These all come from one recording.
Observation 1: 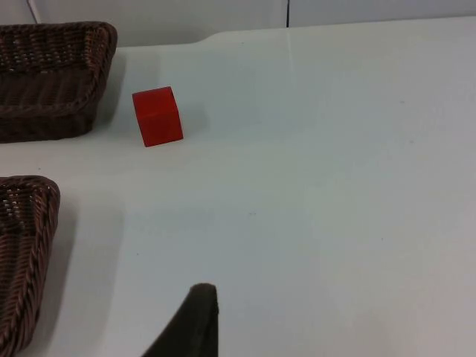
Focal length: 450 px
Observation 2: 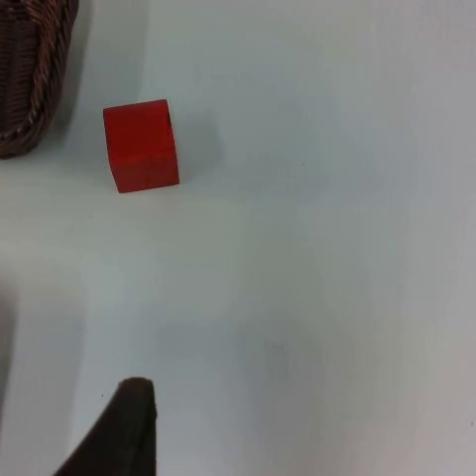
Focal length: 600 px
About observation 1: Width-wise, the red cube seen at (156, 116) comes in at 4.9 cm.
